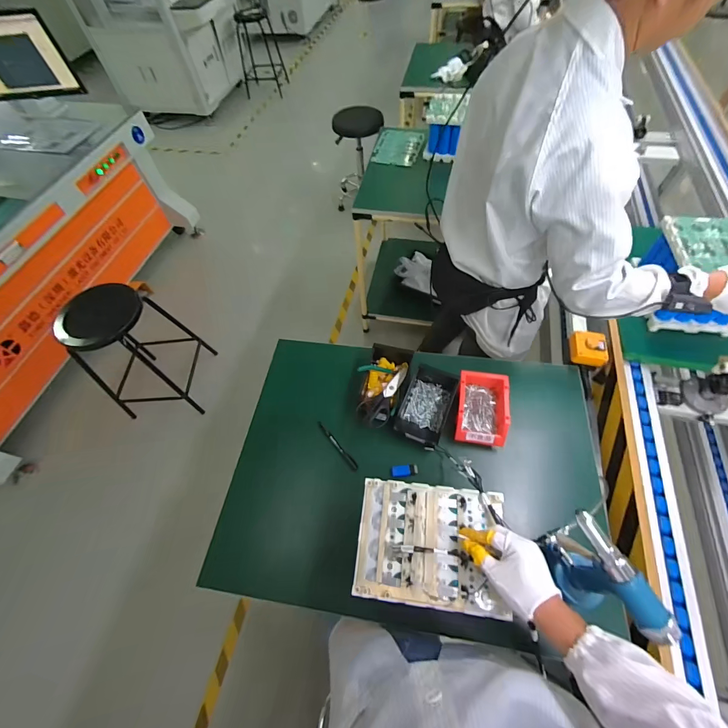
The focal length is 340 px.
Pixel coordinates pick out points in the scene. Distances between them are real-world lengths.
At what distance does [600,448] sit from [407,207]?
1.22 m

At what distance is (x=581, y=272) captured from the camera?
26.05 inches

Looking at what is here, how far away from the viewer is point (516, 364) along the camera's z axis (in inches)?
35.67

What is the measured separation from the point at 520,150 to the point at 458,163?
0.26 meters

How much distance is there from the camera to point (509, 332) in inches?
39.97

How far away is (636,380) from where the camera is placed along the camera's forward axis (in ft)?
2.85

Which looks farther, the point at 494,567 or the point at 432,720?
the point at 494,567

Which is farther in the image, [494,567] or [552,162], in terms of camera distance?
[552,162]

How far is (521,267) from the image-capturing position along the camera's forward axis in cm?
81.5

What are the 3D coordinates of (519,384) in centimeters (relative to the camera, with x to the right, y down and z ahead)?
(41.0, 5.4, 89.7)

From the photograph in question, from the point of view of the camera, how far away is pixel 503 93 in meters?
0.66

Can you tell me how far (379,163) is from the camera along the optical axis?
1441 mm

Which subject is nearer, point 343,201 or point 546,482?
point 546,482

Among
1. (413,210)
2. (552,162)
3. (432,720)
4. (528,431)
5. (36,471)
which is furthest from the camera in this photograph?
(36,471)

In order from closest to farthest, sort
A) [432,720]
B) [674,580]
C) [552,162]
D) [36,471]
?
[432,720] < [552,162] < [674,580] < [36,471]

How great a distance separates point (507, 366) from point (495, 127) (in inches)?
21.54

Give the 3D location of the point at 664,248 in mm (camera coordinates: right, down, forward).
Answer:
(762, -294, 863)

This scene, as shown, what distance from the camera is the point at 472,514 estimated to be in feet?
1.93

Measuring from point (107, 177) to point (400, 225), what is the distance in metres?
1.56

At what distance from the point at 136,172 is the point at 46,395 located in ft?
4.51

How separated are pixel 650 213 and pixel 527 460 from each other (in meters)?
1.99

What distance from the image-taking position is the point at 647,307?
69.6 cm

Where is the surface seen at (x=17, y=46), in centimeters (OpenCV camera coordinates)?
(-137.1, -126.0, 134.9)
